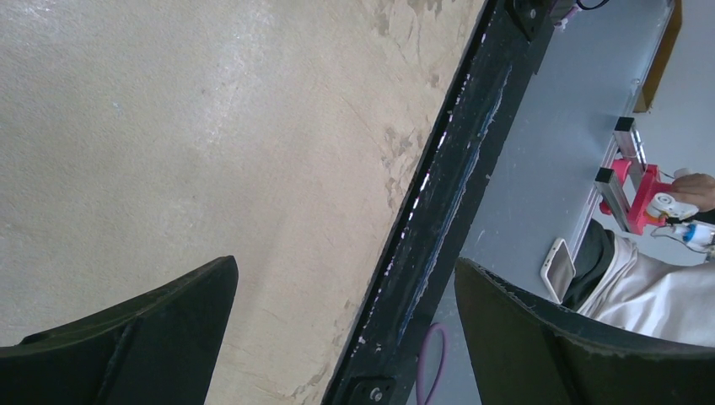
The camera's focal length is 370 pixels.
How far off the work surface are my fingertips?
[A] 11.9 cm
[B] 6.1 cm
[A]
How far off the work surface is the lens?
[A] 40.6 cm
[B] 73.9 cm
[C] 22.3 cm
[C]
